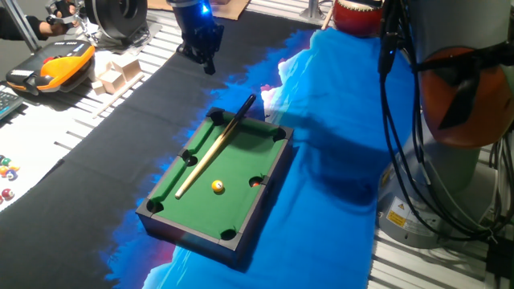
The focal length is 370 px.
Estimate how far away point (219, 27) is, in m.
0.797
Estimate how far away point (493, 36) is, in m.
0.441
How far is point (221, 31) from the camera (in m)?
0.799
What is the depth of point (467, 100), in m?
0.470
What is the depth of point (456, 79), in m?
0.470
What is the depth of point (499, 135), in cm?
47.6
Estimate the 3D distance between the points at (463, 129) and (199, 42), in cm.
51.3
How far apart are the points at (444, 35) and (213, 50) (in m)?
0.477
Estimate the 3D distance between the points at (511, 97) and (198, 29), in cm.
55.1
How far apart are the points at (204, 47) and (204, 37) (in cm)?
2.3
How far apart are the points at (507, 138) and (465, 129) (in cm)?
5.4
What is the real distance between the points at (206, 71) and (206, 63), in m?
0.018
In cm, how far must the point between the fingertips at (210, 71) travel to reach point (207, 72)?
1.9
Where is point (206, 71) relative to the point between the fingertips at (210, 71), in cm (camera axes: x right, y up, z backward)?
-0.8, -0.2, 1.9
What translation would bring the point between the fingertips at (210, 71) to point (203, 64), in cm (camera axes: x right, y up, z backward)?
-1.3, 1.1, 2.6
